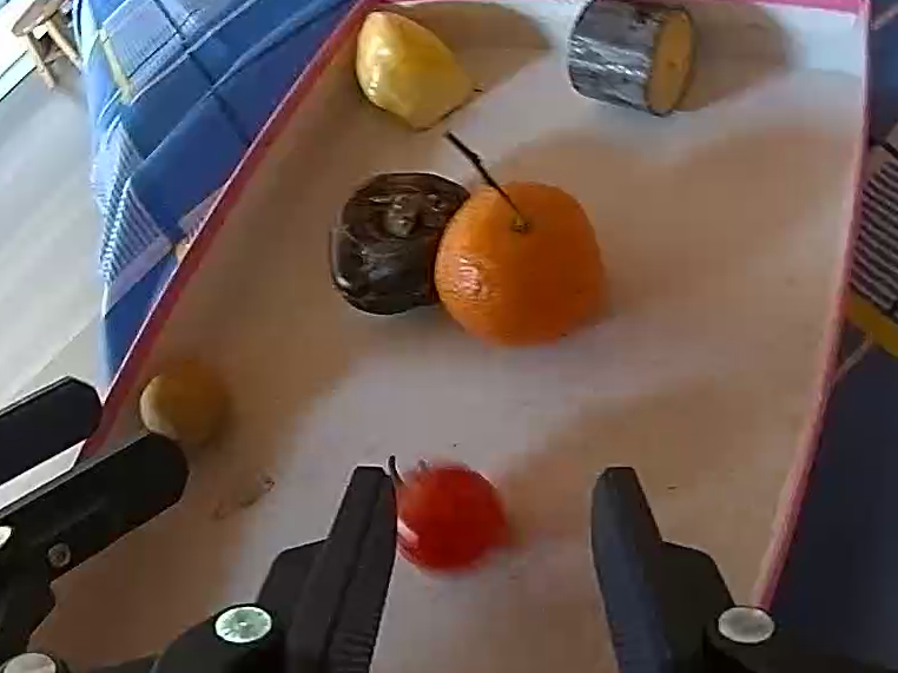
Measured from the camera, is the small red tomato at (451, 521) closer or farther than the small yellow fruit at (413, 74)?
Answer: closer
Please say whether the small yellow fruit at (413, 74) is narrow enough for gripper fingers that open to 2 cm. Yes or no?
Answer: No
To reach the dark wrinkled fruit at (387, 233) in this image, which way should the small yellow fruit at (413, 74) go vertically?
Answer: down
